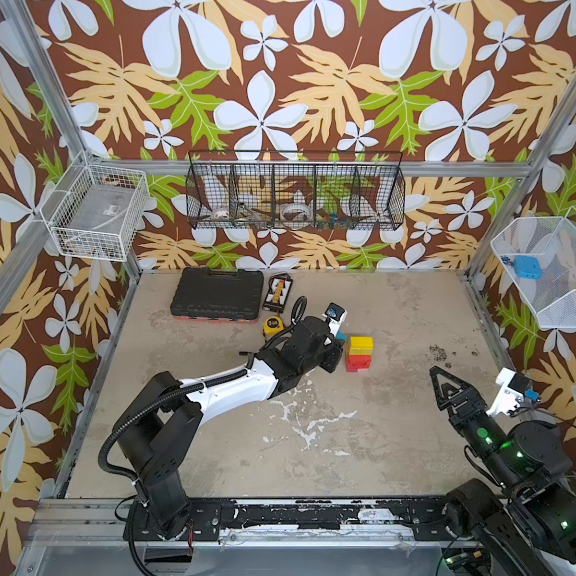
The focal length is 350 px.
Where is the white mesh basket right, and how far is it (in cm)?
(570, 275), 83.0 cm
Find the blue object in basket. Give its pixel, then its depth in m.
(525, 266), 0.878 m
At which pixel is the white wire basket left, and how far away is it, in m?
(95, 211), 0.869 m
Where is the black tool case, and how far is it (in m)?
(207, 294), 1.105 m
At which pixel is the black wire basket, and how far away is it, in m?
(261, 189), 1.006 m
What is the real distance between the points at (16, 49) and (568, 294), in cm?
121.0
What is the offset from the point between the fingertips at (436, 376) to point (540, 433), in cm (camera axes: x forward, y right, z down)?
-18.0, 6.8, 4.5
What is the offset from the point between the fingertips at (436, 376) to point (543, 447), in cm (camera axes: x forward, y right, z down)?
-19.3, 6.2, 5.9
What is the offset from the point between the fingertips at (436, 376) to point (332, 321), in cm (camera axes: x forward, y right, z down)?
7.6, -18.8, -10.1
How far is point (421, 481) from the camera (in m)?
0.816
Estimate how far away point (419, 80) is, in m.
0.800
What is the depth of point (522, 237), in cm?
101.7
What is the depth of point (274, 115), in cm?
85.2
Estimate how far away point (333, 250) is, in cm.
120.1
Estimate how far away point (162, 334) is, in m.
1.080
